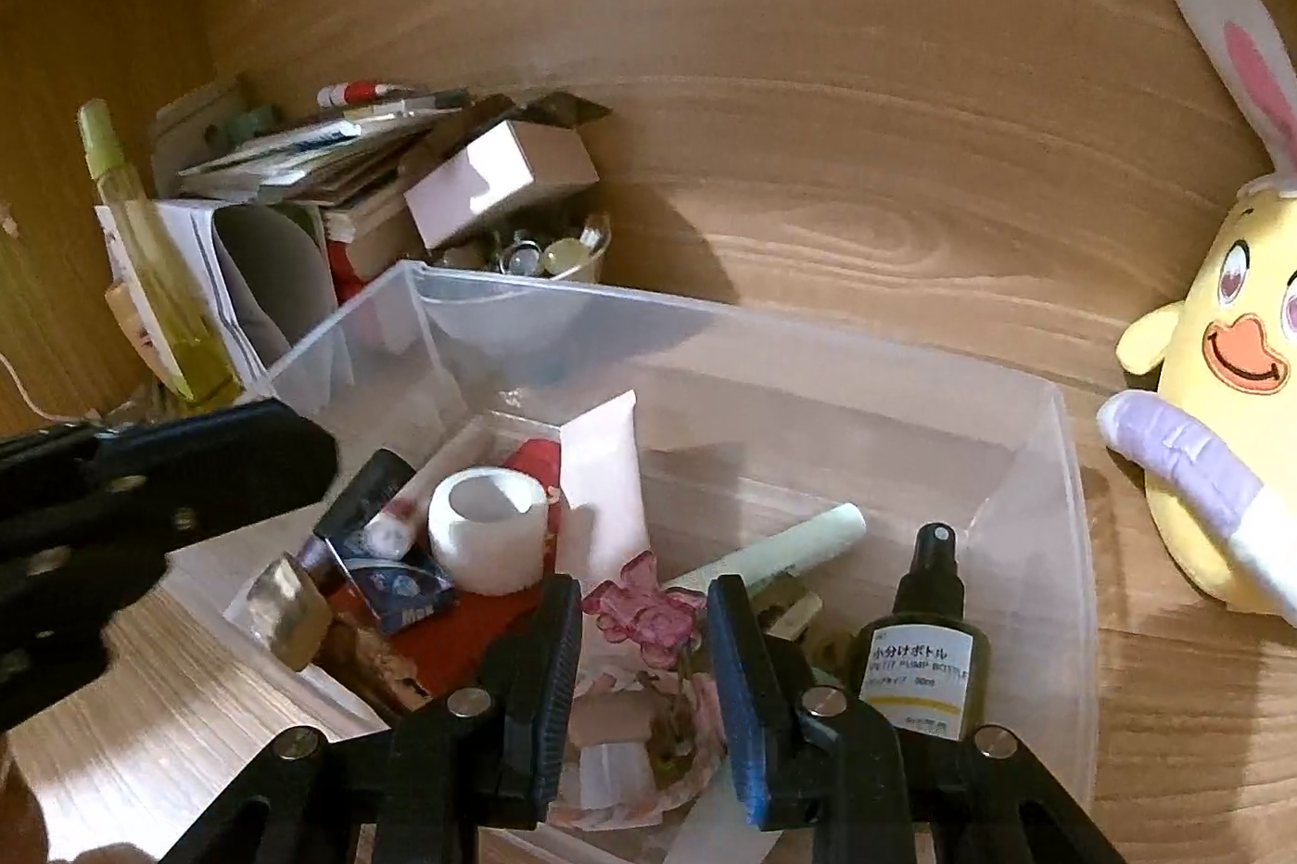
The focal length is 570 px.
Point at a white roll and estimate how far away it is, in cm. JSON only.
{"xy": [486, 517], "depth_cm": 18.0}
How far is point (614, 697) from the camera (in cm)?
14.4
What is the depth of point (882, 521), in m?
0.204
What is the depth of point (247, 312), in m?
0.223
